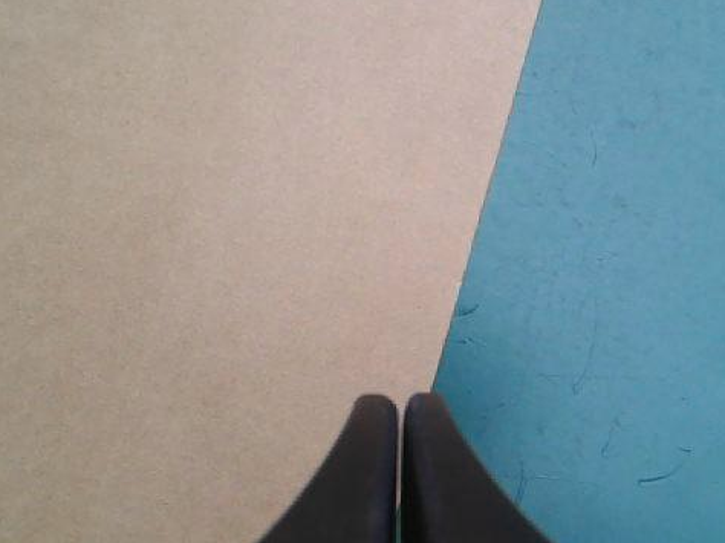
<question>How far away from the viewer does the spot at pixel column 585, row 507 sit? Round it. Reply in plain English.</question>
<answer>It's roughly 0.26 m from the lens.</answer>
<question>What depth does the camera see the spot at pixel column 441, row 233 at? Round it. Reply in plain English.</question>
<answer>I'd say 0.26 m.</answer>
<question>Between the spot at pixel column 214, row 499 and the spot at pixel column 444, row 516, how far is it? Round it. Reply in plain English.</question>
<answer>Around 0.19 m, point to point.</answer>
